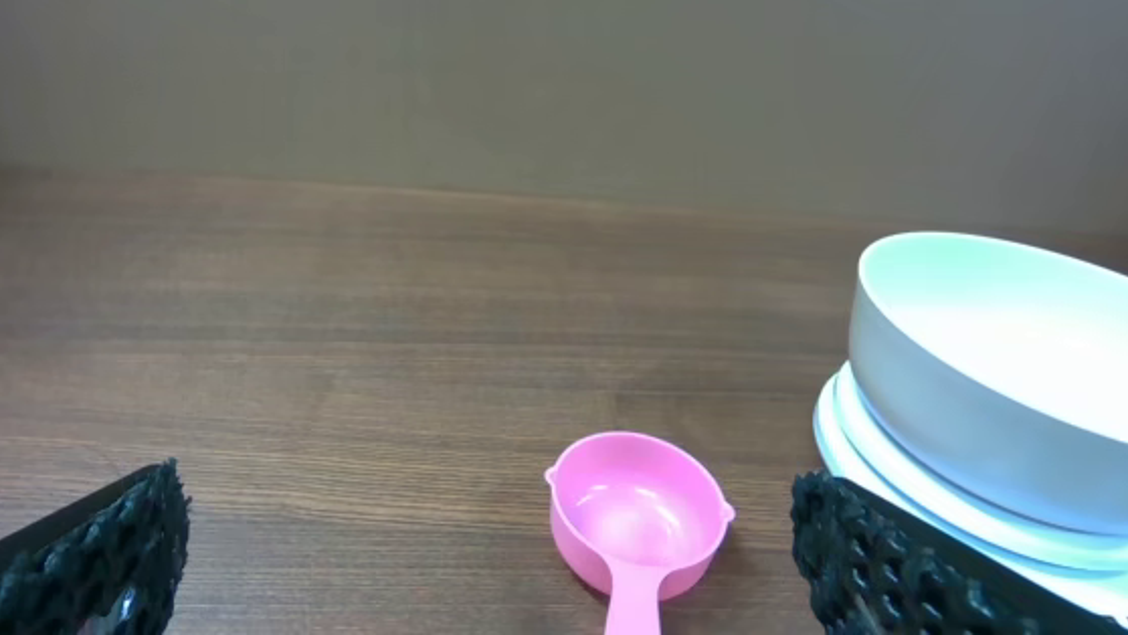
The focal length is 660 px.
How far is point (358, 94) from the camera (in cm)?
57.3
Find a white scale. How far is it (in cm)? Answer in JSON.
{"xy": [1092, 567], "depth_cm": 26.4}
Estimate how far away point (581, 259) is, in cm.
51.4
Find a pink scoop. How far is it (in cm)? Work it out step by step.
Location: (641, 514)
Edges: (592, 435), (681, 591)
Apparent size = sqrt((681 - 592)^2 + (591 - 435)^2) = 180 px
Real size: about 7.6 cm
Distance = focal length * real size / apparent size = 660 * 7.6 / 180 = 27.9 cm
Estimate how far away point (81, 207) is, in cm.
52.8
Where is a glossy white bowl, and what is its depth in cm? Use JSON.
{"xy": [1001, 330], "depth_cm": 35.7}
